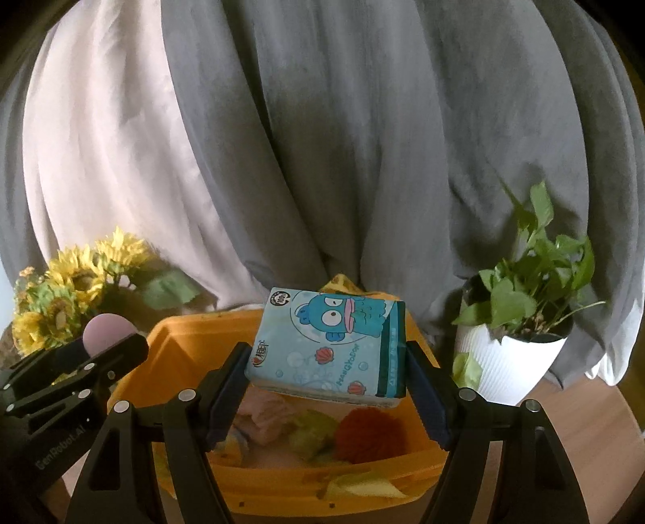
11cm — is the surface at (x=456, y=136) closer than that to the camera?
No
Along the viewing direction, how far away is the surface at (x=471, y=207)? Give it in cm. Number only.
29.7
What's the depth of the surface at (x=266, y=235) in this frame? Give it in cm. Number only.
30.3
